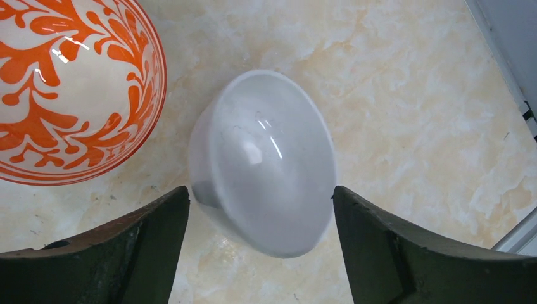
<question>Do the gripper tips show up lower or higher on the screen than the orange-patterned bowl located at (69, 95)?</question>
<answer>Lower.</answer>
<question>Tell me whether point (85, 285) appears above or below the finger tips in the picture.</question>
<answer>Below.</answer>
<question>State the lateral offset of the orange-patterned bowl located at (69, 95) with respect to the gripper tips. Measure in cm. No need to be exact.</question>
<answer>Left by 13 cm.</answer>
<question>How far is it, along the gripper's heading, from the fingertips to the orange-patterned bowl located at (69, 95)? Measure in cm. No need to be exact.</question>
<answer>6 cm.</answer>
